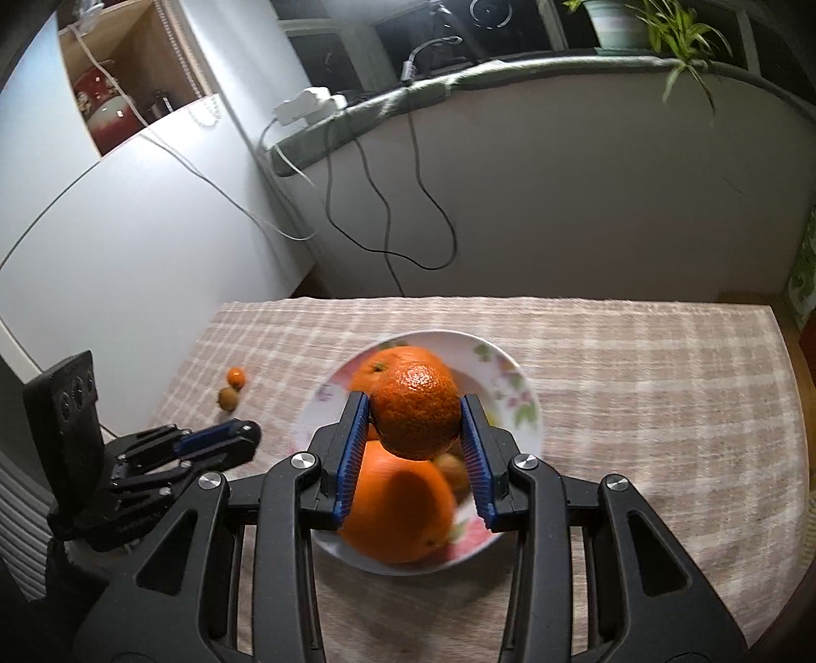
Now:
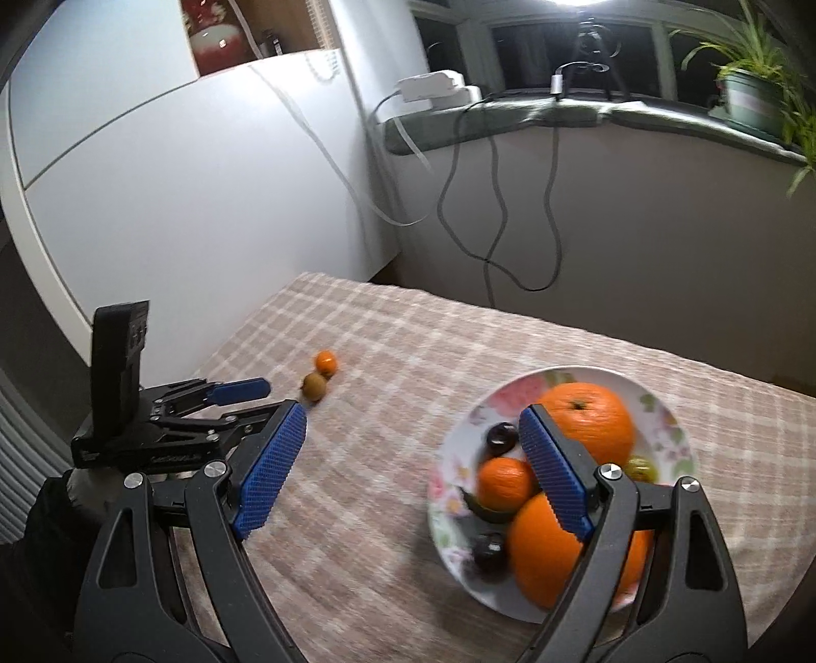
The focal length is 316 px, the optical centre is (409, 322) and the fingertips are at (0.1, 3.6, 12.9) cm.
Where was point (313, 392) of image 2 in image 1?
[228, 403]
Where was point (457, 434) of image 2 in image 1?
[308, 411]
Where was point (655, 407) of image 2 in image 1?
[490, 355]
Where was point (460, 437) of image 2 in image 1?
[310, 413]
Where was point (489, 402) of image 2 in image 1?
[333, 380]
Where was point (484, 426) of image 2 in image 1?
[332, 401]
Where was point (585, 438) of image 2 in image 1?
[383, 397]
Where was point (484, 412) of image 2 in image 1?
[330, 389]
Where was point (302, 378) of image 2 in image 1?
[223, 394]
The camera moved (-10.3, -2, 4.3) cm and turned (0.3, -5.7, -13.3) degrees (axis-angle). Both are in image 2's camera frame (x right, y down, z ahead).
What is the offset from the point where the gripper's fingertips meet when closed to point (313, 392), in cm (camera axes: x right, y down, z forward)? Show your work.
Match in image 1: (228, 403)
Lens distortion: too large to triangulate
Depth by eye ≈ 29.0 cm
Right of the camera ≈ -9.3 cm
Down from the camera ≈ 6.8 cm
Offset = (right, down, depth) - fingertips = (-9.3, 6.8, 29.0) - (0.1, 3.6, 12.9) = (-9.4, 3.2, 16.1) cm
Between the fingers? no
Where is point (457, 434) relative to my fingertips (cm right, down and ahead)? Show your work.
Match in image 1: (308, 411)
Lens distortion: too large to triangulate
Depth by eye ≈ 19.9 cm
Right of the camera ≈ 3.2 cm
Down from the camera ≈ 7.5 cm
Offset = (right, down, depth) - fingertips = (3.2, 7.5, 19.9) - (0.1, 3.6, 12.9) = (3.1, 3.9, 7.0) cm
Between the fingers? no
